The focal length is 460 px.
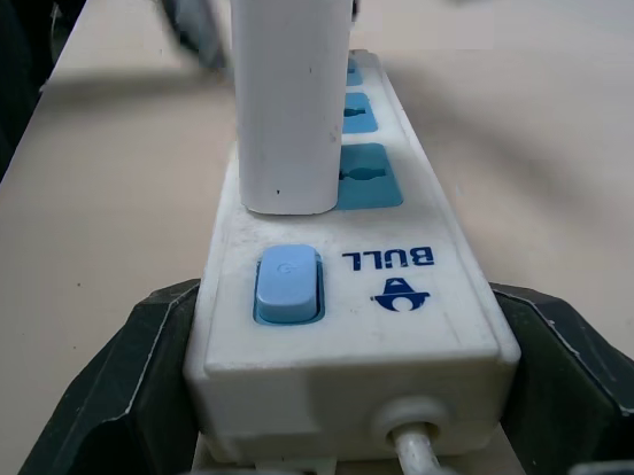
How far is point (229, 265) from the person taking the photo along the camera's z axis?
88 mm

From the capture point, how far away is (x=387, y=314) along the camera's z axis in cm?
7.6

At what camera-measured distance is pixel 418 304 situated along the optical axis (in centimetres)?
7.7

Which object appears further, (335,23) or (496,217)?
(496,217)

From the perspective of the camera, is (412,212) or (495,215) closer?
(412,212)

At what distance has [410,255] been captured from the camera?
0.087 metres

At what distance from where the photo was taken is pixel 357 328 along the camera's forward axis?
74mm

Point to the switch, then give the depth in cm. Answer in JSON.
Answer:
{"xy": [287, 283], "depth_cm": 7.7}

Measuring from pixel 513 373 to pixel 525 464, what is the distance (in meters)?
0.017

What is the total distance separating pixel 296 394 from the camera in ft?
0.235

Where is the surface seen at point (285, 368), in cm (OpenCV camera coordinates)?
(-0.5, 2.0, 6.9)

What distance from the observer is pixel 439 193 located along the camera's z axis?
0.345ft

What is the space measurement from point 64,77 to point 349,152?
0.244 meters

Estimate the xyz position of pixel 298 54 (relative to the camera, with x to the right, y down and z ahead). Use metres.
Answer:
(-0.003, -0.032, 0.080)

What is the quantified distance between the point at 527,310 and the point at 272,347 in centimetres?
4.2

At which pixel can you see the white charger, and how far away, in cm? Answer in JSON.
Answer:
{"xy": [290, 96], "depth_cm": 8.5}

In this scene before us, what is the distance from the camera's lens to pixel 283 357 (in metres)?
0.070

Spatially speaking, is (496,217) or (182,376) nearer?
(182,376)

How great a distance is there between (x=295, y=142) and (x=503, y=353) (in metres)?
0.053
